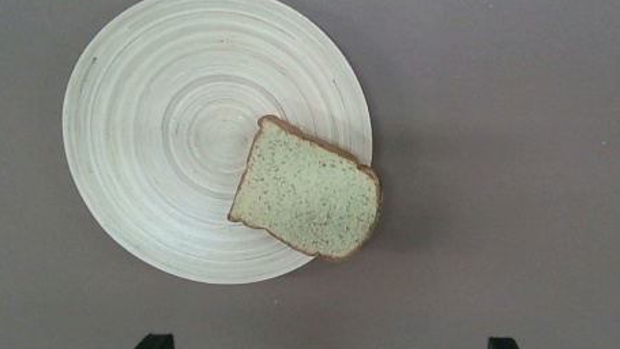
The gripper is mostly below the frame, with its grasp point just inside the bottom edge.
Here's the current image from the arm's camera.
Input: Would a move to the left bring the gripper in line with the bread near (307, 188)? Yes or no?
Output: yes
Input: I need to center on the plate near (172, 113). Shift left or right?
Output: left
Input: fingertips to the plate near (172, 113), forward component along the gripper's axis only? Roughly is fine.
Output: 37 centimeters
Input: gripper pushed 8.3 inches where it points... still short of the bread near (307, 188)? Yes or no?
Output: yes
